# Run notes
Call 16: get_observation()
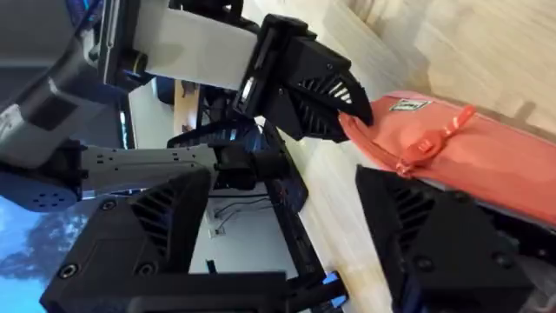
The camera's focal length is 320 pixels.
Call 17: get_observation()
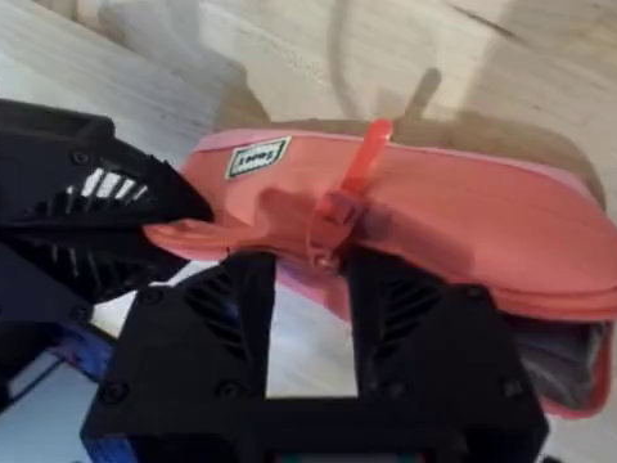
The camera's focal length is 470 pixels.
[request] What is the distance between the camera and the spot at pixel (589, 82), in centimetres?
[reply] Approx. 19.8 centimeters.
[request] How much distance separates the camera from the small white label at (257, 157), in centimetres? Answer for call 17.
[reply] Approx. 23.3 centimeters.
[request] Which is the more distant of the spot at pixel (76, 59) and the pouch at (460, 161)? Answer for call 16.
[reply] The spot at pixel (76, 59).
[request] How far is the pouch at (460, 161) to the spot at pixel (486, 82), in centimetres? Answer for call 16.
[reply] Approx. 9.7 centimeters.
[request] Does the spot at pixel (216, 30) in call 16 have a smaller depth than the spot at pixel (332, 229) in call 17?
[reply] No.
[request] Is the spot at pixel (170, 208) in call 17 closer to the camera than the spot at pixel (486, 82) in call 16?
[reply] Yes.
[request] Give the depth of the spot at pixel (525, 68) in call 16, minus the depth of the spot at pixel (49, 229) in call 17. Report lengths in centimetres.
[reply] 4.1 centimeters.
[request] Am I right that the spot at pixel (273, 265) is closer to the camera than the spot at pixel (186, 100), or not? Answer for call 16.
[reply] No.
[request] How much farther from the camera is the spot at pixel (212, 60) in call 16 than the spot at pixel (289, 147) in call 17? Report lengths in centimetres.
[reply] 6.2 centimeters.
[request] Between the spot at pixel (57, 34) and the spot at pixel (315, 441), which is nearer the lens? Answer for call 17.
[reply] The spot at pixel (315, 441).
